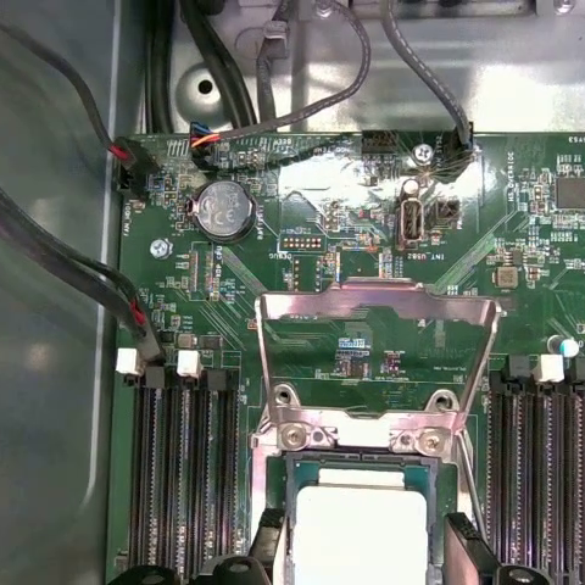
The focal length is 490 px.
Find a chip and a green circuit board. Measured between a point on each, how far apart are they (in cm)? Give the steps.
Chip: pixel (573, 189), depth ≈ 16.8 cm
Green circuit board: pixel (527, 216), depth ≈ 16.9 cm
Offset in the image plane ≈ 1.9 cm
Depth offset = 16.9 - 16.8 = 0.1 cm
Distance = √(offset in the image plane² + depth offset²) = √(1.9² + 0.1²) = 1.9 cm
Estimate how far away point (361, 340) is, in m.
0.17
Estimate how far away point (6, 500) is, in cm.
12.6
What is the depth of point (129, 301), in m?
0.15
